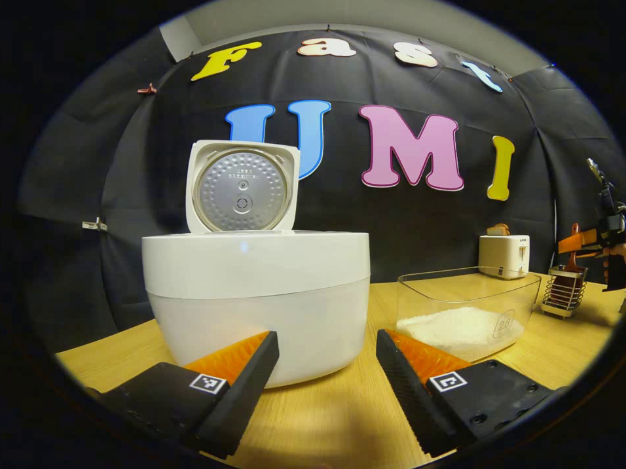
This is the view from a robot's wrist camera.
Which lies at a shorter distance from the camera: pixel 312,85 or pixel 246,293?
Answer: Pixel 246,293
Which lies at a shorter distance from the camera: pixel 164,223 or pixel 205,157?
Answer: Pixel 205,157
Which lies at a shorter distance from the camera: pixel 257,282 or pixel 361,165?
Answer: Pixel 257,282
Distance between pixel 312,85 and pixel 361,165 please
Report lengths in inches.
Answer: 14.0 in
What is the Euclidean distance between pixel 257,282 and pixel 246,293? Report lengths in inches.
Answer: 0.5 in
What's the camera's distance to pixel 446,210? Report lengths in inches.
Answer: 23.5 in
How long would a straight line from pixel 446,210 to pixel 205,157 be? Report lengths in inches.
Answer: 27.6 in
